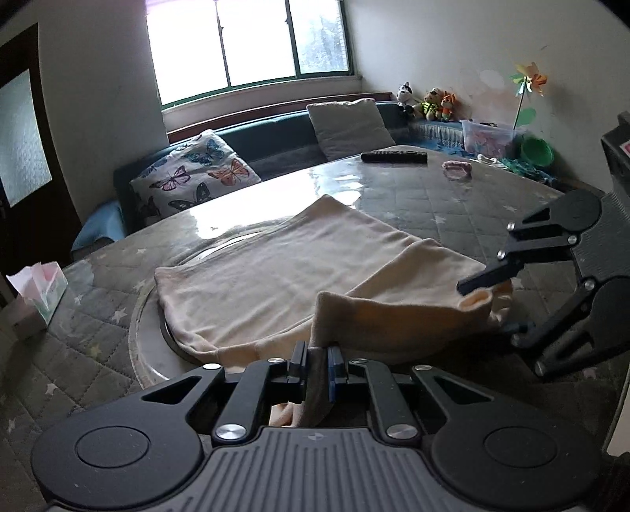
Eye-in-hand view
(1) Depth of the spot at column 325, row 57 from the viewer in millimetres? Just the number.
Solution: 2470
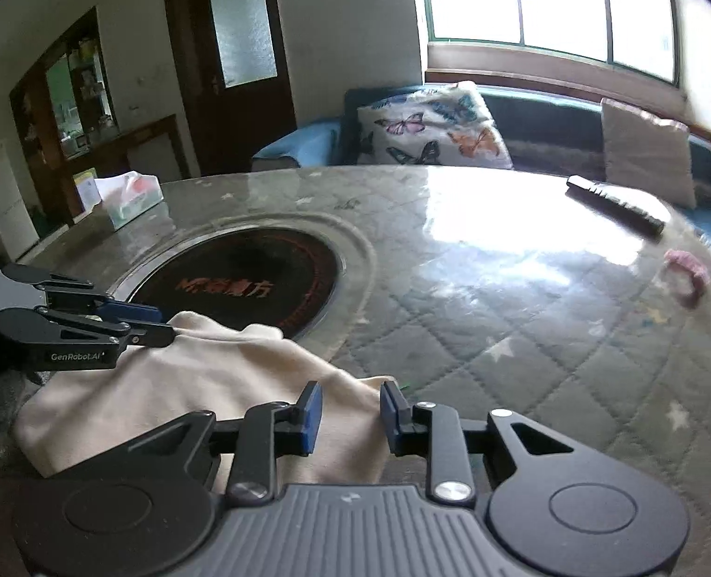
(2) Depth of the spot at column 336, row 29 from the viewer in millimetres? Just the number.
Solution: 1551
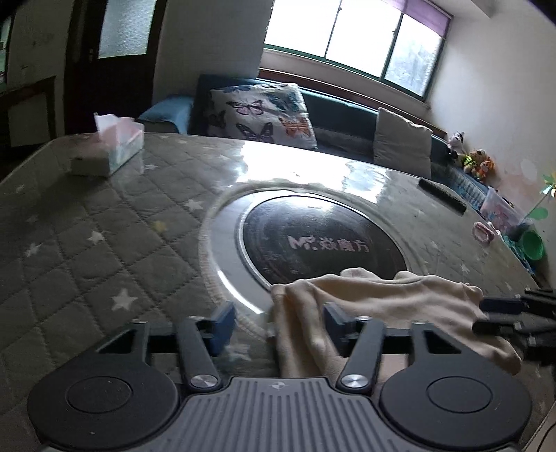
(3) Depth of the spot at column 406, row 90 from the viewer in millimetres? Just the number.
Solution: 2412
